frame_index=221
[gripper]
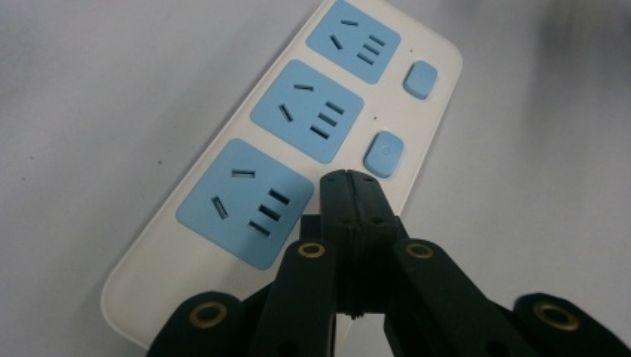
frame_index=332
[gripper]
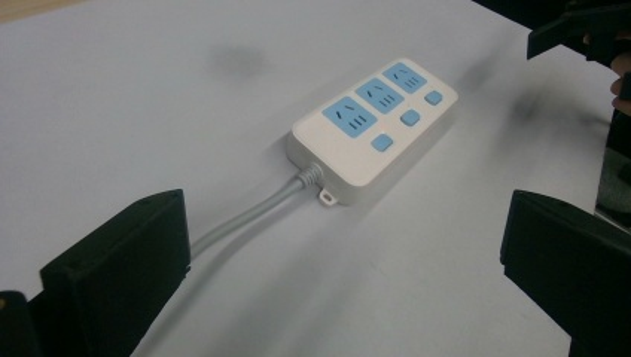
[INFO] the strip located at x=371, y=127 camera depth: 25 cm
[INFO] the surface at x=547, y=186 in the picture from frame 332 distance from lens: 30 cm
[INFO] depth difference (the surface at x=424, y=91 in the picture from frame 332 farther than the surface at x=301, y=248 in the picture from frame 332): 8 cm
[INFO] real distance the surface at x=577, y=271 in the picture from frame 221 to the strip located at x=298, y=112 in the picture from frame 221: 16 cm
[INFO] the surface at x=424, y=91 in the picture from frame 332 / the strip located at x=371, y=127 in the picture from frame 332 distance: 8 cm
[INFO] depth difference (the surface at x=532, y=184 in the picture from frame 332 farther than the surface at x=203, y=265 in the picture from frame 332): 10 cm
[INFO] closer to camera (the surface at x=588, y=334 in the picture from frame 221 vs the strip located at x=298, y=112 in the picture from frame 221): The surface at x=588, y=334 in the picture from frame 221
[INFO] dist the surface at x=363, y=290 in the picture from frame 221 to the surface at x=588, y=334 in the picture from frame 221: 4 cm
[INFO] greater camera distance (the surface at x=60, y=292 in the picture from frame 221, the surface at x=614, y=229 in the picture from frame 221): The surface at x=614, y=229 in the picture from frame 221
